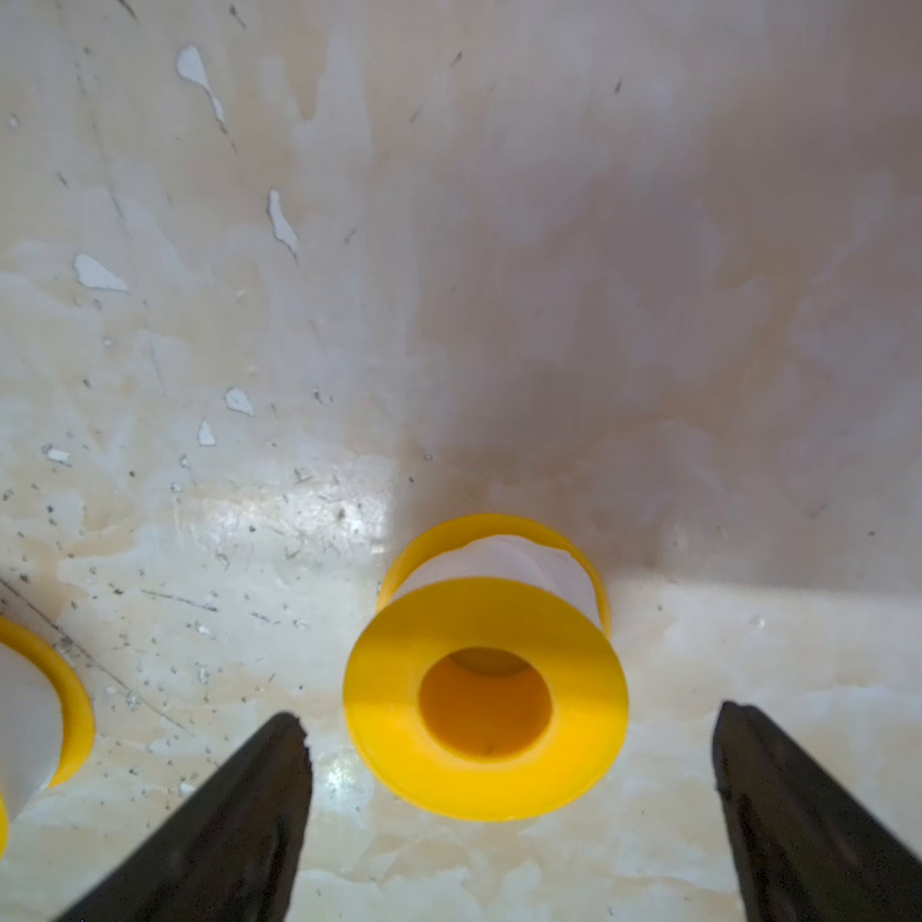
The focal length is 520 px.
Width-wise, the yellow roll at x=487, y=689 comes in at 5.5 cm.
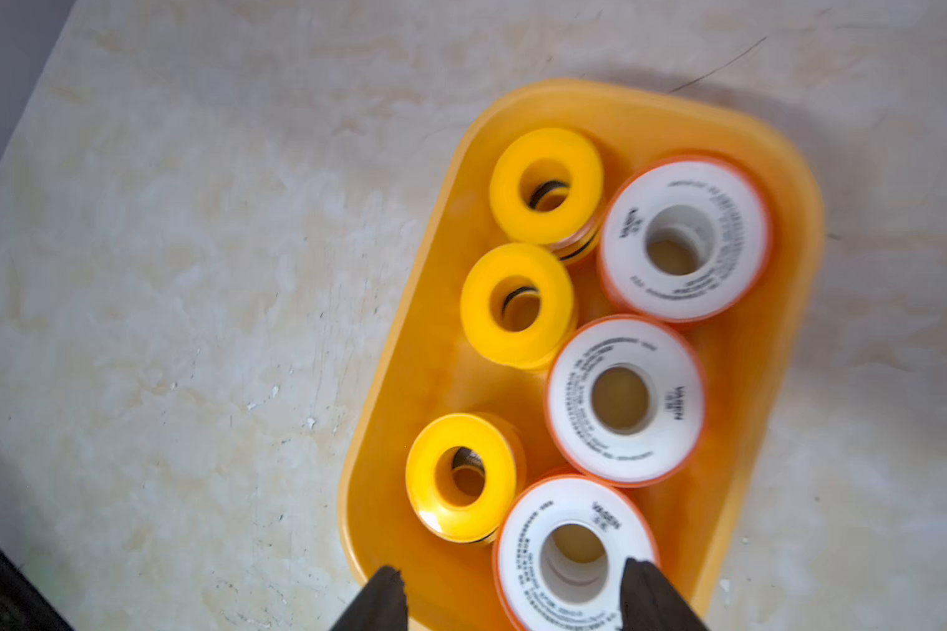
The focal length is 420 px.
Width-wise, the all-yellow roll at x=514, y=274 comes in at 6.1 cm.
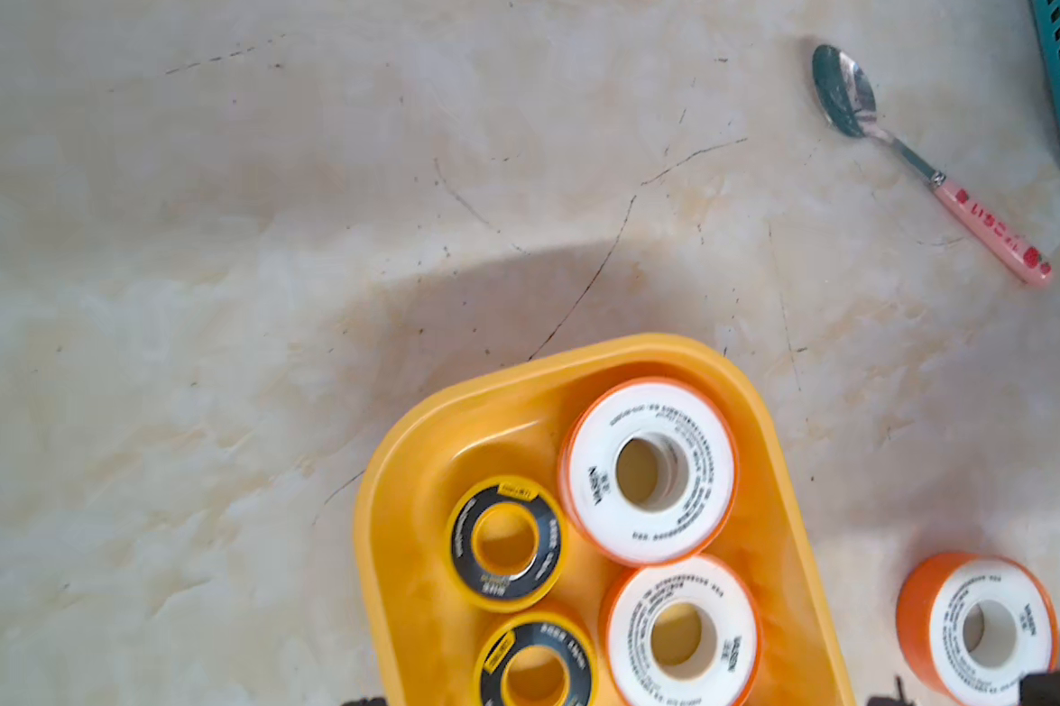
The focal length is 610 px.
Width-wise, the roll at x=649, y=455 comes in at 7.0 cm.
